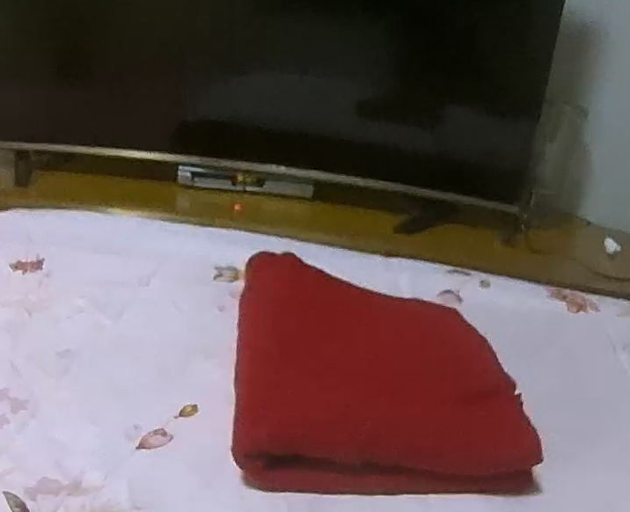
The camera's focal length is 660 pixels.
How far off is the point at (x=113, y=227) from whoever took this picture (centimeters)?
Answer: 78.4 centimeters
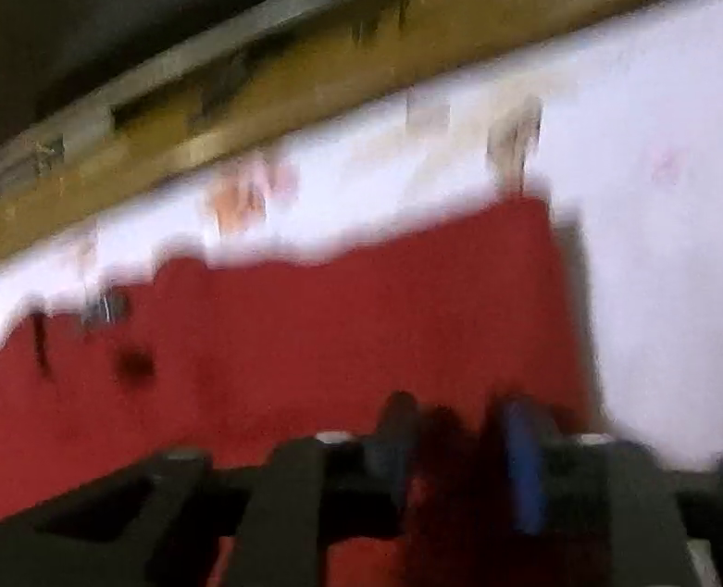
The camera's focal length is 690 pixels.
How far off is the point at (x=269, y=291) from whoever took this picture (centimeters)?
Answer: 25.1 centimeters
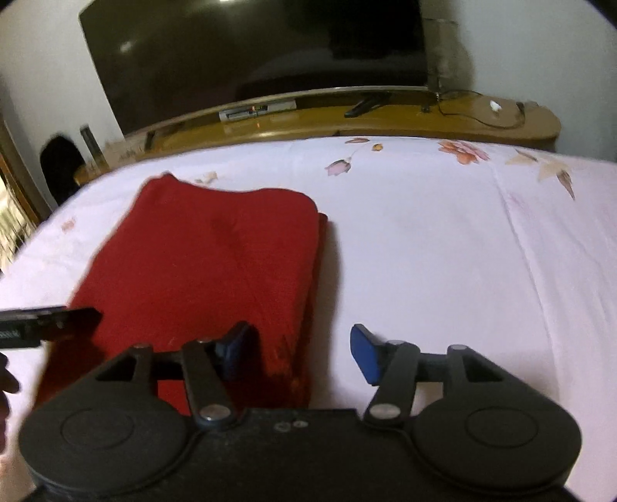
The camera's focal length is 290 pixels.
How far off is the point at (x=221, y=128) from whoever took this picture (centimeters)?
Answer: 84.1 centimeters
